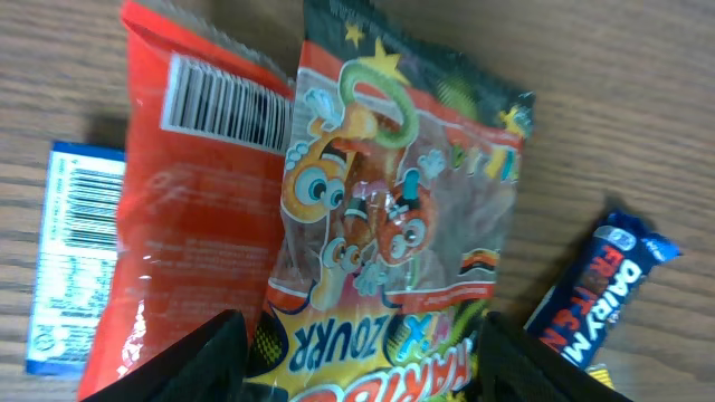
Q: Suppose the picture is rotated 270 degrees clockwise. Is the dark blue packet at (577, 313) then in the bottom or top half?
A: Top
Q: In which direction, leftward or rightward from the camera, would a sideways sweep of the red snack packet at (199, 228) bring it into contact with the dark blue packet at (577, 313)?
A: Rightward
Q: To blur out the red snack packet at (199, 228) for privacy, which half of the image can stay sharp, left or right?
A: Right
